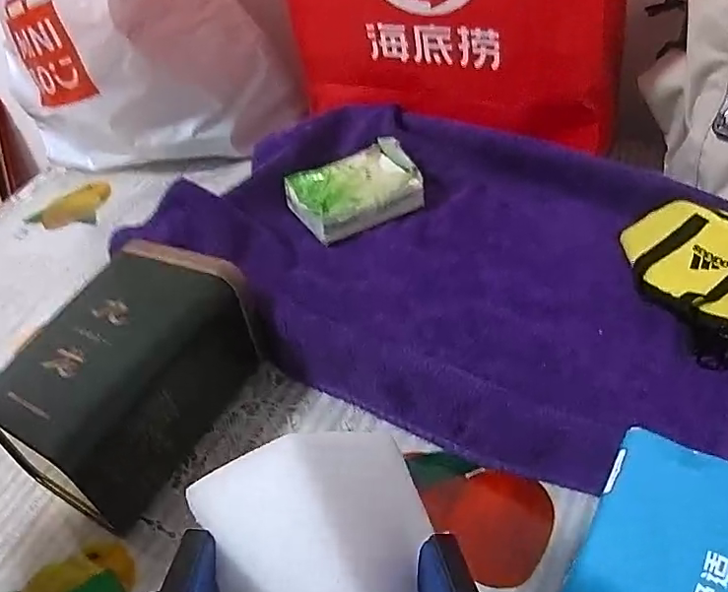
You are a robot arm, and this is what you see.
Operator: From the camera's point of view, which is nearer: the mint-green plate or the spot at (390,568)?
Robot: The camera can't see the mint-green plate from here.
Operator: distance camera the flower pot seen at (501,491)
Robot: I can't spot any flower pot.
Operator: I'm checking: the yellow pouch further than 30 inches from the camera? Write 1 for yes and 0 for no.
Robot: 0
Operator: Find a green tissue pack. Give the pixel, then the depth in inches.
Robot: (355,186), 14.3 inches
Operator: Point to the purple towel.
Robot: (504,336)
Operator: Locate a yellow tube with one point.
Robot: No yellow tube in view, so I can't say.
